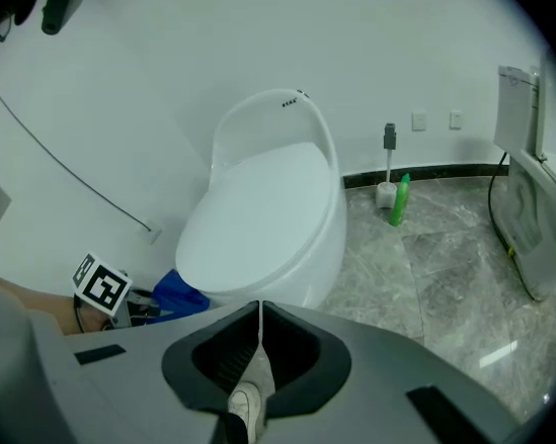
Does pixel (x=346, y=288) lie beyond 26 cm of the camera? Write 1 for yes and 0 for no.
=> 1
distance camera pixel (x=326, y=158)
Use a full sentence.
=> The depth at pixel (x=326, y=158) is 37.1 cm.
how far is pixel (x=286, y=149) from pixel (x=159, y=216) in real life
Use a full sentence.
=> The straight-line distance between pixel (x=159, y=216) and pixel (x=286, y=149) is 66.9 cm.
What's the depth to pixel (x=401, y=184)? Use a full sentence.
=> The camera sees pixel (x=401, y=184) at a depth of 52.5 cm.
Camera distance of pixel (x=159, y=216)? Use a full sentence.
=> The camera sees pixel (x=159, y=216) at a depth of 63.2 cm.
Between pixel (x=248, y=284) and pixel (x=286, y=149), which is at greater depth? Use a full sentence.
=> Out of pixel (x=248, y=284) and pixel (x=286, y=149), the one further from the camera is pixel (x=286, y=149).
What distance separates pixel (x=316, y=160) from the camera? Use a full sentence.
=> From the look of it, pixel (x=316, y=160) is 34.9 cm from the camera.
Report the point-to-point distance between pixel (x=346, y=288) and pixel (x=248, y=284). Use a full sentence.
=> The actual distance between pixel (x=346, y=288) and pixel (x=248, y=284) is close to 48.1 cm.
